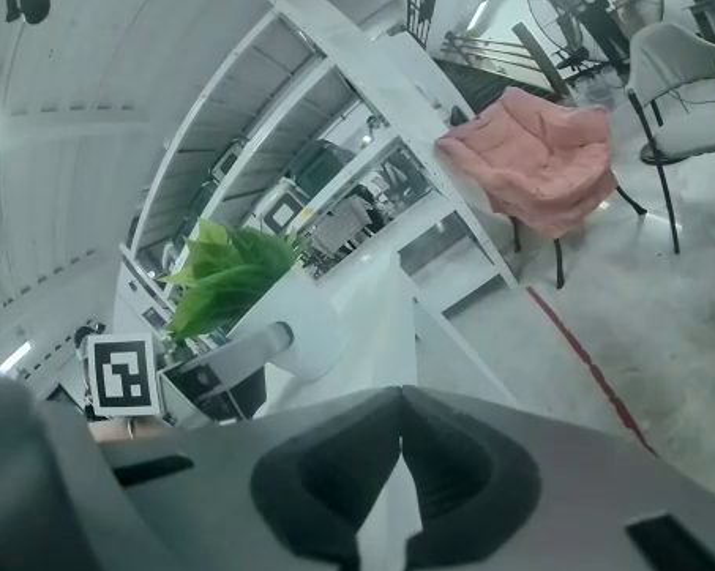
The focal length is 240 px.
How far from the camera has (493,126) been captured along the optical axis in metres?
1.04

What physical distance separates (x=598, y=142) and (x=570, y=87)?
372.0 cm

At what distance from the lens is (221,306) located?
221mm

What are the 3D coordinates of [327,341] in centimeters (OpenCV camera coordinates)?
(-3.0, 5.6, 23.8)

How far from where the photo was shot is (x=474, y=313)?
1.21 meters

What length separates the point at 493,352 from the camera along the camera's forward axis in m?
0.93

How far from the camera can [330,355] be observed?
24.1cm

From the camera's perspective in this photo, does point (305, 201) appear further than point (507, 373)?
Yes

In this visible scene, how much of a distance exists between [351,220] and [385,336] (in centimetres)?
285.5

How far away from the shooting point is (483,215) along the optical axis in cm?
137.9

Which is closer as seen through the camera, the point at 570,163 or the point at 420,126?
the point at 570,163

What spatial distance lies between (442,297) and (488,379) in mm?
840

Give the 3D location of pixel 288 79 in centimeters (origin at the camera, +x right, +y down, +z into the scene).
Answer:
(-52.4, -136.5, 129.8)

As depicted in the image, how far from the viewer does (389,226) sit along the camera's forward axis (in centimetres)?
157.6

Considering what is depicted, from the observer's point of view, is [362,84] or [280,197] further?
[280,197]

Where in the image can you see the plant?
(224, 278)

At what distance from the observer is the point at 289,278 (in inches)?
8.64

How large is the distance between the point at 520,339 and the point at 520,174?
70.0cm
